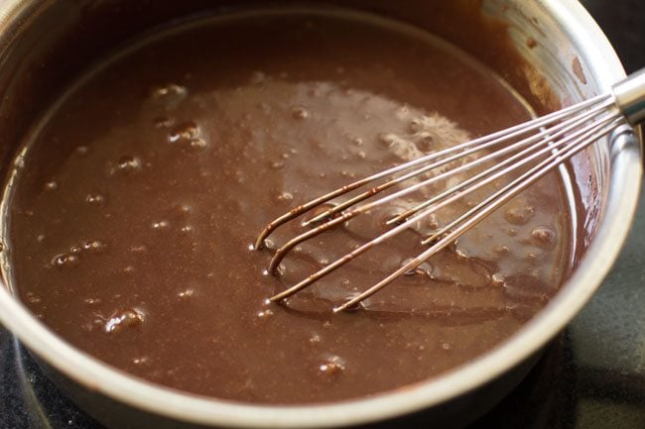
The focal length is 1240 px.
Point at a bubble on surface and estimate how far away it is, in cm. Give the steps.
Pixel: (124, 320)
Edge pixels: (104, 328), (143, 313)
Size in pixels = √((143 − 104)² + (328 − 313)²) = 42 px
True size ≈ 1.2 cm
Distance = focal length × true size ÷ size in pixels = 1240 × 1.2 ÷ 42 = 35.4 cm
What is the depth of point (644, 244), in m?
0.407
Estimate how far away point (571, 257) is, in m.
0.394
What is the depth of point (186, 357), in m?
0.363
